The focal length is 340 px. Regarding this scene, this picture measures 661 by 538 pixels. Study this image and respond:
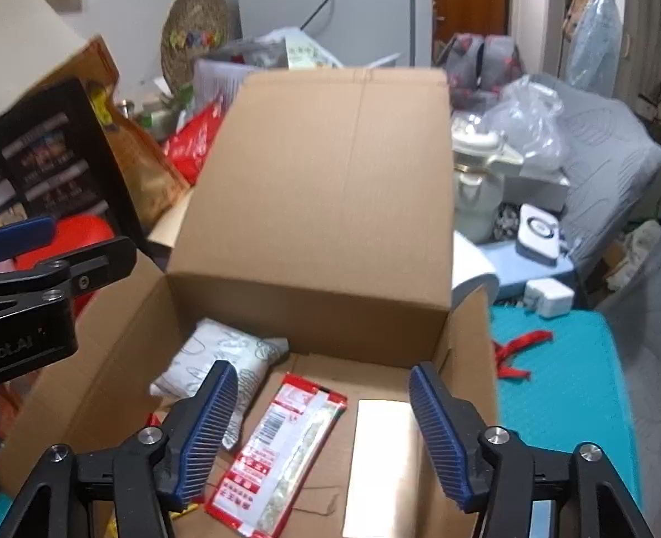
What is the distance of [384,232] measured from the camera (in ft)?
0.839

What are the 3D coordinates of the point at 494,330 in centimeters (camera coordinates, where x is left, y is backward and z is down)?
(-16.6, -31.4, 6.1)

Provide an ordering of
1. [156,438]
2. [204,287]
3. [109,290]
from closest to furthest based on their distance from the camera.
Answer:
1. [156,438]
2. [109,290]
3. [204,287]

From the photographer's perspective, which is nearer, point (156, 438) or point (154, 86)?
point (156, 438)

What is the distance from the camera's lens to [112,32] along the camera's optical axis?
426mm

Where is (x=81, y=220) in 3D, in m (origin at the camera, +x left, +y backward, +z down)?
(0.207, -0.229, -0.042)

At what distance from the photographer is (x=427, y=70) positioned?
311 millimetres

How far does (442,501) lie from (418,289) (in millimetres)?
143

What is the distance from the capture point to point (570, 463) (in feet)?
0.207

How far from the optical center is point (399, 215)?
25.8 cm

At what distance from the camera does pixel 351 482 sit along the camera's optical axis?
7.27 inches

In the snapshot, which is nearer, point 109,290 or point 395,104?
point 109,290

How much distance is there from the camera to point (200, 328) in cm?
27.9

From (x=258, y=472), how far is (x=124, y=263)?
0.579ft

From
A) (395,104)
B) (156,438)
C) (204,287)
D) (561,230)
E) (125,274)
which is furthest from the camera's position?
(561,230)

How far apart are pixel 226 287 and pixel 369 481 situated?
0.181m

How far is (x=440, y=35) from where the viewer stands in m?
2.833

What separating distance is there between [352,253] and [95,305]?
0.196 m

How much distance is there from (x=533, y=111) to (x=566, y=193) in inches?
5.96

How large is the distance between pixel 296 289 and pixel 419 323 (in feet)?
0.312

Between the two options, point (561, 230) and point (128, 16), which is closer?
point (561, 230)

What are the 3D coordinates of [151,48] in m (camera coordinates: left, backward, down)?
(0.379, -0.546, -0.474)

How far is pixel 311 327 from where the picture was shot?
27.6 centimetres
